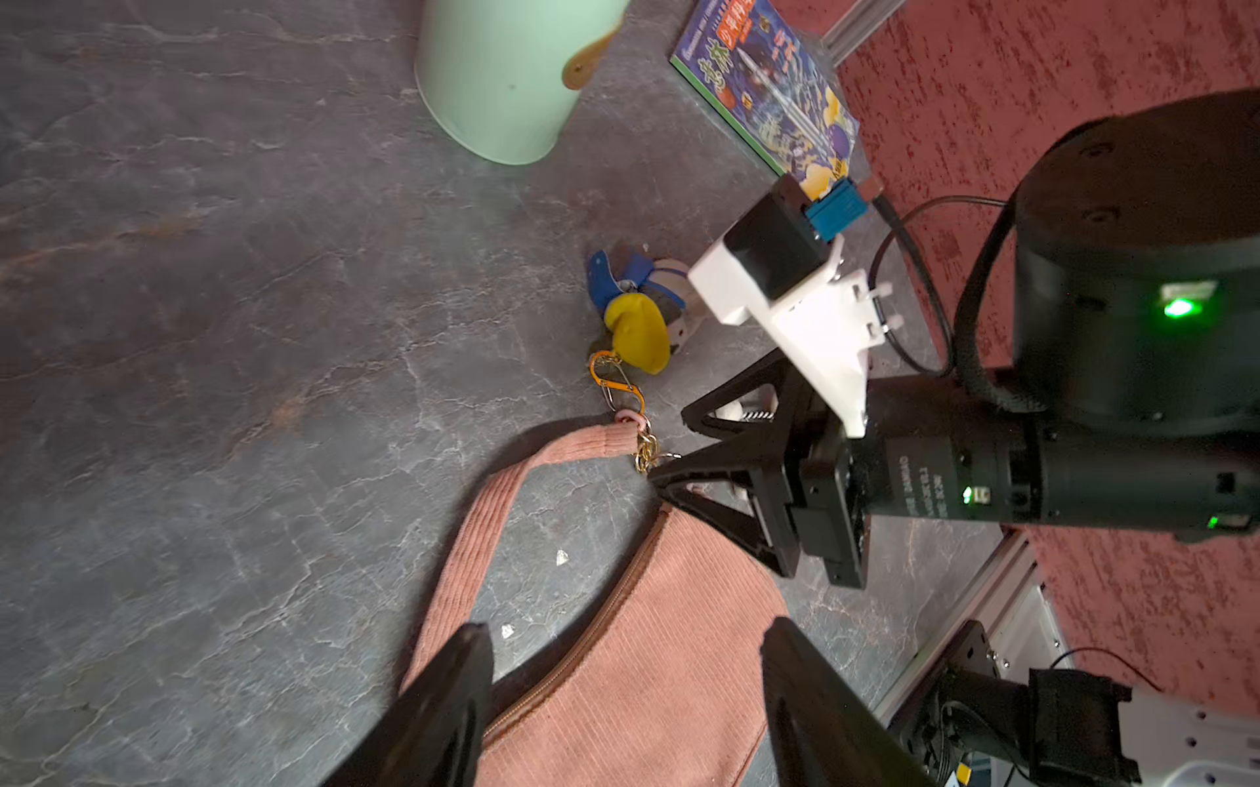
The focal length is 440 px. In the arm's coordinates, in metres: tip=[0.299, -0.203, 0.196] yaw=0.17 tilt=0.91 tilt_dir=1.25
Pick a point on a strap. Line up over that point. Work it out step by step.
Strap: at (497, 490)
Spot straight below the gripper: (461, 579)
Error right in the image ~ 0.015 m
Error up in the image ~ 0.043 m
Image right, in the arm's axes = (cos(yaw), sin(yaw)) = (cos(0.17), sin(0.17)) = (0.986, 0.169)
Image up, in the arm's axes = (-sin(yaw), cos(yaw)) = (-0.169, 0.986)
Move = error right * image right + error up * image up = 0.015 * (0.986, 0.169) + 0.043 * (-0.169, 0.986) = (0.008, 0.045) m
Target = tip + move = (0.299, -0.203) + (0.008, 0.045) = (0.307, -0.158) m
Length of the move = sqrt(0.008**2 + 0.045**2) = 0.046 m
Already lined up (within 0.02 m)? 0.046 >= 0.02, so no
